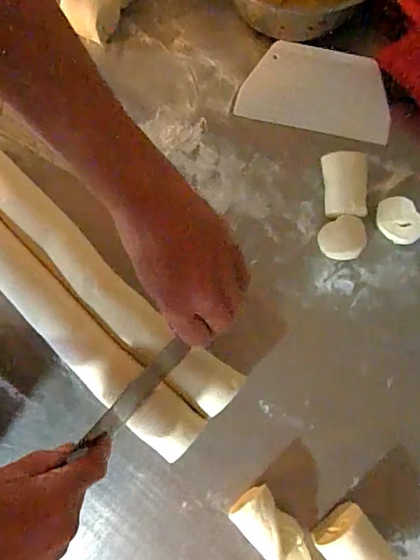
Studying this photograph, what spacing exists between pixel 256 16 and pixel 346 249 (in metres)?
0.315

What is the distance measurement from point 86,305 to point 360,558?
346 mm

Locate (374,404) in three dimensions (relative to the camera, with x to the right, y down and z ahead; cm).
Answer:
(17.2, 12.9, 45.9)

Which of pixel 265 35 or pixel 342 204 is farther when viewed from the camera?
pixel 265 35

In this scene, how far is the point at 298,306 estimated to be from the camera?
481 mm

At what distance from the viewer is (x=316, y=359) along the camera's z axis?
46.9 centimetres

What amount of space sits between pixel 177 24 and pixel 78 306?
0.395m

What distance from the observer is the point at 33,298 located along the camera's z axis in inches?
18.11

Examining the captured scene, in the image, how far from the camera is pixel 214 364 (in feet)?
1.415

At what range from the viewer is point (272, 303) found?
0.478m

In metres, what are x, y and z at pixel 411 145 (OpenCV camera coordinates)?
(0.241, -0.161, 0.522)

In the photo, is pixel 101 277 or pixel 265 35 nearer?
pixel 101 277

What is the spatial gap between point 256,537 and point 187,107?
1.575 ft

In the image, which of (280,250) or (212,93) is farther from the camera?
(212,93)

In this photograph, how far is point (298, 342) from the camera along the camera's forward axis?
47.3 centimetres

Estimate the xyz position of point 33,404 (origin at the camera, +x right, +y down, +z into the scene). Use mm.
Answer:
(-179, 127, 463)

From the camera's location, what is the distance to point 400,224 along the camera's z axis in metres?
0.489

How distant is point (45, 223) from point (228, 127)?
245 millimetres

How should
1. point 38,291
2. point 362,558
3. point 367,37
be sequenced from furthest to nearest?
point 367,37 > point 38,291 > point 362,558

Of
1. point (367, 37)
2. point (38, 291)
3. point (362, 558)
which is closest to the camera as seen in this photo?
point (362, 558)

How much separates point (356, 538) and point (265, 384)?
0.519ft

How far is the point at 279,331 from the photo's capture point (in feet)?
1.555

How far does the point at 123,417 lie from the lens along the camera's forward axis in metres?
0.423
